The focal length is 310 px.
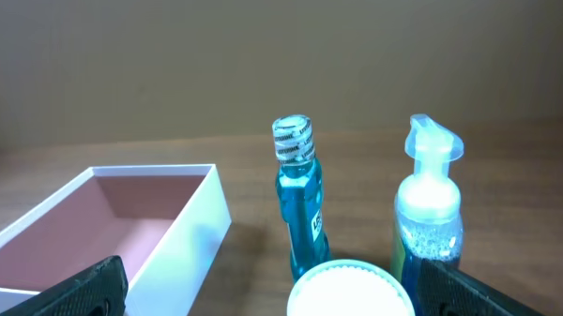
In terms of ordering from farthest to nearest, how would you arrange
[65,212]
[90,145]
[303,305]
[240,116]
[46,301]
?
[90,145] > [240,116] > [65,212] > [303,305] > [46,301]

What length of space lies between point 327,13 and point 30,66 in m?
0.663

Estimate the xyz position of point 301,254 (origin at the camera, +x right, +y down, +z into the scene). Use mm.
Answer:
(18, 87, 274)

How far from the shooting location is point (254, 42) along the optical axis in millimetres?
565

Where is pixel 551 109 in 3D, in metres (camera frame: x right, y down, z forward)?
(0.476, -0.086, 0.536)

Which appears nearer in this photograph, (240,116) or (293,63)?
(293,63)

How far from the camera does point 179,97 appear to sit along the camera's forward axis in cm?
65.0

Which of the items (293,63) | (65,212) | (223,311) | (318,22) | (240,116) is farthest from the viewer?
(240,116)

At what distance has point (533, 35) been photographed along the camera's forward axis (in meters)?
0.484

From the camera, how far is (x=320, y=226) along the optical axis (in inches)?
10.60

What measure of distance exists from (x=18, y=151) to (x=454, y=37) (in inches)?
40.96

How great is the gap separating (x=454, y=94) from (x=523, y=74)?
10.6 cm

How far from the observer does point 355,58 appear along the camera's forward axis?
550mm

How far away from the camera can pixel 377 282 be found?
209mm

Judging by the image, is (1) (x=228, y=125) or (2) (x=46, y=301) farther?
(1) (x=228, y=125)

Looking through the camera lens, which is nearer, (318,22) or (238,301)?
(238,301)

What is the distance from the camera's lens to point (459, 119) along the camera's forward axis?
573 mm

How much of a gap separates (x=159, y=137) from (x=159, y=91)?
115 millimetres

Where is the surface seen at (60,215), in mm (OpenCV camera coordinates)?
(-269, 70, 365)

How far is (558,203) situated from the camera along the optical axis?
0.363m

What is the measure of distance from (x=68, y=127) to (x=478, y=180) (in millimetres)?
870

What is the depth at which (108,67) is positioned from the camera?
643mm

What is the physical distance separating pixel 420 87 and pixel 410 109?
0.044m
